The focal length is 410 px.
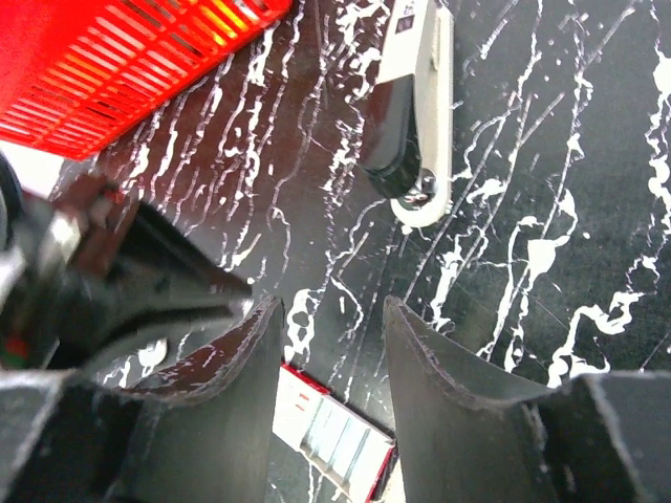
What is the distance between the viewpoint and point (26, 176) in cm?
61.6

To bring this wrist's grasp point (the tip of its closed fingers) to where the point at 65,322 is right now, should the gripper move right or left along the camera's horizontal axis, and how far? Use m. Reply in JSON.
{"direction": "left", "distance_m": 0.087}

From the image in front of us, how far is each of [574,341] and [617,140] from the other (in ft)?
0.339

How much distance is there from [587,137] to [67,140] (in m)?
0.558

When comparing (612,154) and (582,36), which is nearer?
(612,154)

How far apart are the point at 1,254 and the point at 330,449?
195mm

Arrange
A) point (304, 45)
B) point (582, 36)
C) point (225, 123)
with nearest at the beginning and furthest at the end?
point (582, 36)
point (304, 45)
point (225, 123)

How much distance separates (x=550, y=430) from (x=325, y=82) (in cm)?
33.6

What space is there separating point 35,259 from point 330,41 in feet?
0.966

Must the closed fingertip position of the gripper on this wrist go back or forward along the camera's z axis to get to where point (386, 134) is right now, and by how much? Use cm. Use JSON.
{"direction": "forward", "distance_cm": 6.3}

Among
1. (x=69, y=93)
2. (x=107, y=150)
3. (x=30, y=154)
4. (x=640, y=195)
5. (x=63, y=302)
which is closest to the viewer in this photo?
(x=63, y=302)

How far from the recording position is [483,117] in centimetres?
24.9

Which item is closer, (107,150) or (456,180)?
(456,180)

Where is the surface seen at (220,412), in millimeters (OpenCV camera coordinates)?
(-20, 26, 69)

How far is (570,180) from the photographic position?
0.213m

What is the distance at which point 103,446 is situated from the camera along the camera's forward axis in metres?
0.040

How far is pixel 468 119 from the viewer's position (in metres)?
0.254

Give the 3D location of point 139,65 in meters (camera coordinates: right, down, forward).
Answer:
(-0.200, -0.191, 0.407)

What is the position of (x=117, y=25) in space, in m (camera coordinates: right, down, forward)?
(-0.197, -0.204, 0.360)

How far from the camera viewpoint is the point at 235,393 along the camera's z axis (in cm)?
7.8

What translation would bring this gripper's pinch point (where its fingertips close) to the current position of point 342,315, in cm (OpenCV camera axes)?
(0.4, 2.0, 12.3)

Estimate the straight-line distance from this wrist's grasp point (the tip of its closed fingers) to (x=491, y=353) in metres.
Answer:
0.109

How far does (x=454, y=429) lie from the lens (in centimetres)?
6.2

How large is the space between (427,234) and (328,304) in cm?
8.2

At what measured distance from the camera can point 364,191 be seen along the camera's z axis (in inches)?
11.25

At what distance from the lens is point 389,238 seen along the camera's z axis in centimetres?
26.6
